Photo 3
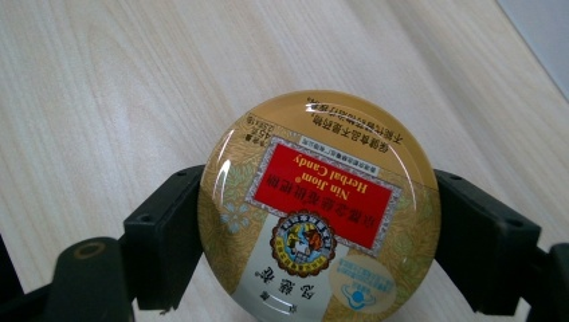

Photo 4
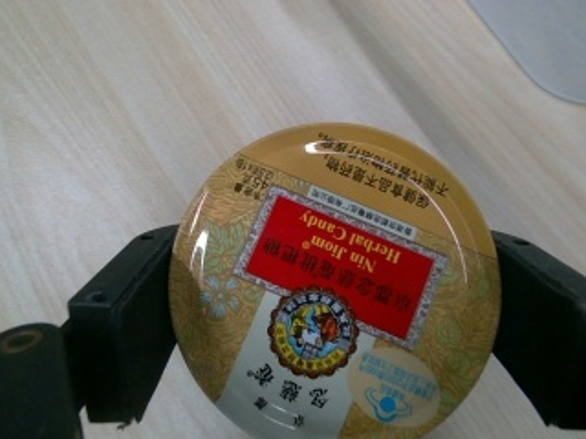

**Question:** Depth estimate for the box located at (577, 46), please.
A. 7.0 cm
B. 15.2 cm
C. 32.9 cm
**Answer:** B.

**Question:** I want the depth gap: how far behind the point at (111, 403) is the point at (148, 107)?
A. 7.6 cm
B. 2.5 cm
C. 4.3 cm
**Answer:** A.

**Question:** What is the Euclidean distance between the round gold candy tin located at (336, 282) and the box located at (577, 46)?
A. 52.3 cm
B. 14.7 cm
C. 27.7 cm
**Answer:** B.

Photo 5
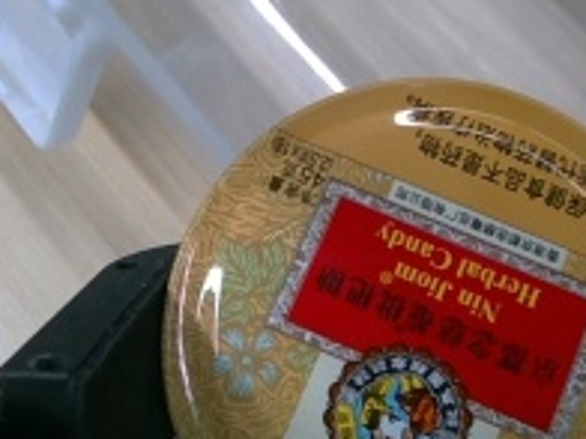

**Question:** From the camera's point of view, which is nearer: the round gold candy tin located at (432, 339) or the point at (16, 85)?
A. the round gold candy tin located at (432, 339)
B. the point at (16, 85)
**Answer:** A.

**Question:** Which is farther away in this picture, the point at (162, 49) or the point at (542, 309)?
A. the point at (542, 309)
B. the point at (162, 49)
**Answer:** B.

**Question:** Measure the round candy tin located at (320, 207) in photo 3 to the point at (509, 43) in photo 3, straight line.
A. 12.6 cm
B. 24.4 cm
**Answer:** A.

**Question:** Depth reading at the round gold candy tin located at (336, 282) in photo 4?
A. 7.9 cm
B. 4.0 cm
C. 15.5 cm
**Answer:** A.

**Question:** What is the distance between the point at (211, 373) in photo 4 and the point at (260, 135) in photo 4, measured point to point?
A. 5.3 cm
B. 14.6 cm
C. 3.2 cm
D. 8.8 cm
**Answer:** D.

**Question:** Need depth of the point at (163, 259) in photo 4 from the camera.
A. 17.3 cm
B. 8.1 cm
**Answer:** B.

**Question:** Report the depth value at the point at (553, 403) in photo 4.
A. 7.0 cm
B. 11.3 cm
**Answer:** A.

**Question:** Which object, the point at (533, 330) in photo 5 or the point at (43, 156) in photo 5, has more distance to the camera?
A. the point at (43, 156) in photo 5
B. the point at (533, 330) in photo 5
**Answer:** A.

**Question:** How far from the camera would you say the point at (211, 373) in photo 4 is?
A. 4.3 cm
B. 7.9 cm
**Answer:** B.

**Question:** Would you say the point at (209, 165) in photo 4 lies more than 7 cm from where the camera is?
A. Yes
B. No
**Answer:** A.

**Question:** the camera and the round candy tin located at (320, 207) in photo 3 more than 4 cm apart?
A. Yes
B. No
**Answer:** A.

